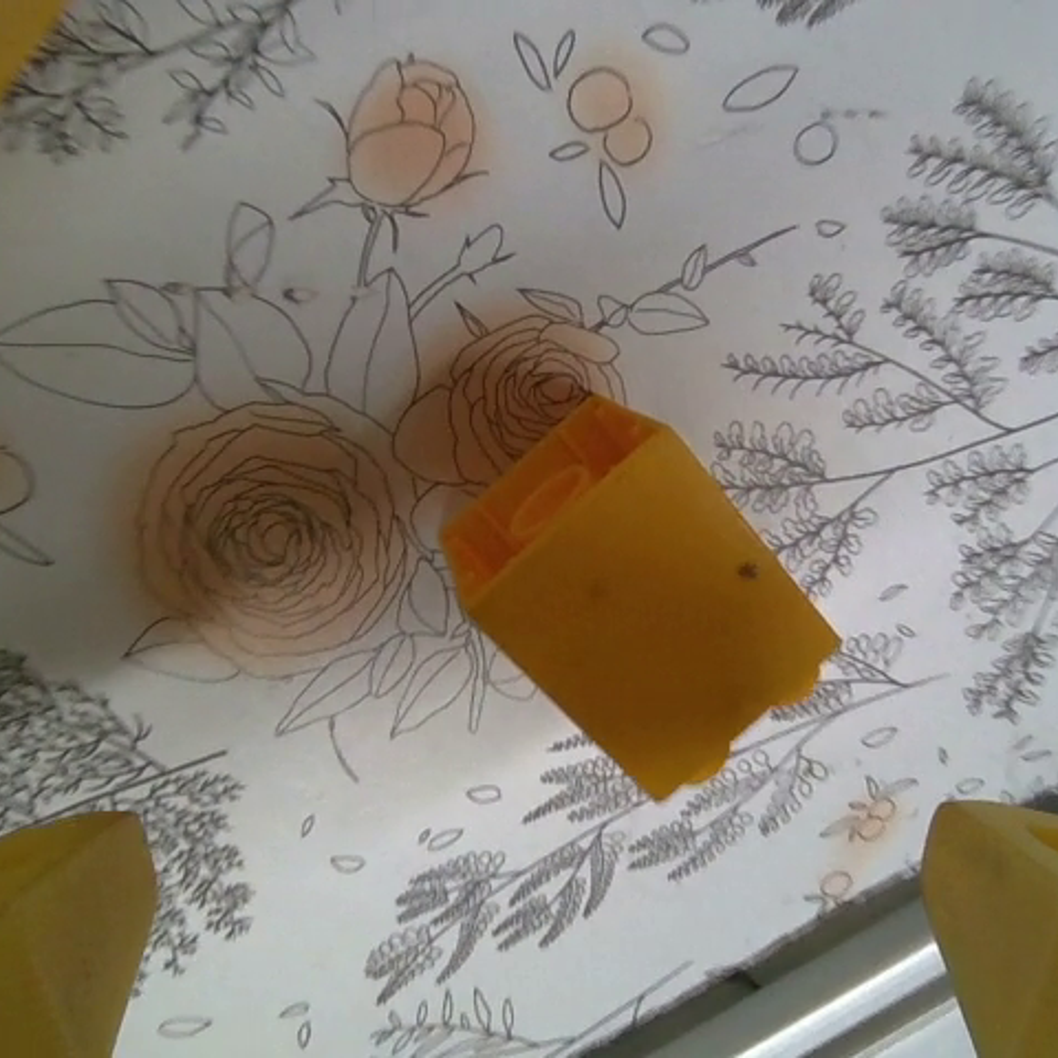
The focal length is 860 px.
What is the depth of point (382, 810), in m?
0.14
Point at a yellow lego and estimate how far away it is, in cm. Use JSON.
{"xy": [613, 571], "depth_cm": 9.2}
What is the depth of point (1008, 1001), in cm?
7.9
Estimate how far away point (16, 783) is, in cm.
12.6
